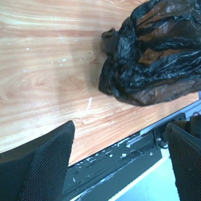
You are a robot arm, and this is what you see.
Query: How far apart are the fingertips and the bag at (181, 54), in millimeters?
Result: about 167 millimeters
